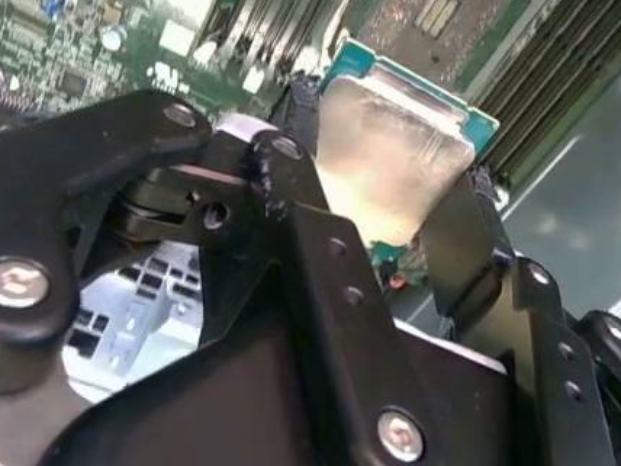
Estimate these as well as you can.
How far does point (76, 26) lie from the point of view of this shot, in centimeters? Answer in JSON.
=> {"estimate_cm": 26.1}
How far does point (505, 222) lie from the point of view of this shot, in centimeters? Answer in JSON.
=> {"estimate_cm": 30.8}
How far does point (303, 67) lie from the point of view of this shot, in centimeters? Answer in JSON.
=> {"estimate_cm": 26.2}
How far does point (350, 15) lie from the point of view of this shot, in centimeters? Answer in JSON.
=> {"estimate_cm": 24.5}
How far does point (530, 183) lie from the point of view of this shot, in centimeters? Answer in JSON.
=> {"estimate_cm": 29.1}
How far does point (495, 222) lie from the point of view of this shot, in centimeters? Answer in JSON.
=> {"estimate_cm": 13.5}
